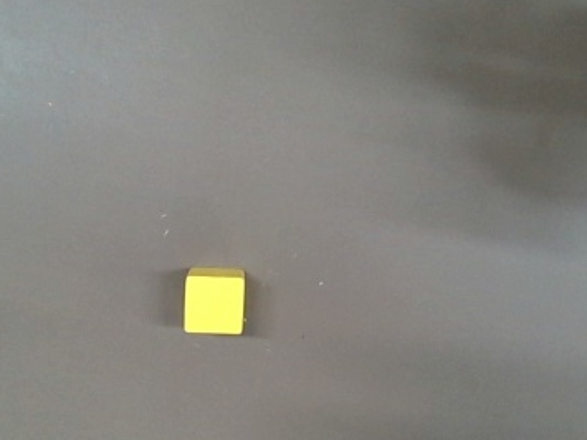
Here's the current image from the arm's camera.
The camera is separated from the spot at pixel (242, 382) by 58.5 centimetres.
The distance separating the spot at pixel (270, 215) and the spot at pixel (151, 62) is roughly 17.0 centimetres.
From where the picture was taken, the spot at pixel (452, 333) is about 59.8 centimetres away.
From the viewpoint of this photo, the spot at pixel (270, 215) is 57.6 centimetres away.
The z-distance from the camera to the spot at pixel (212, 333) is 57.9 centimetres.
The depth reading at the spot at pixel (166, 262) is 57.0 centimetres.
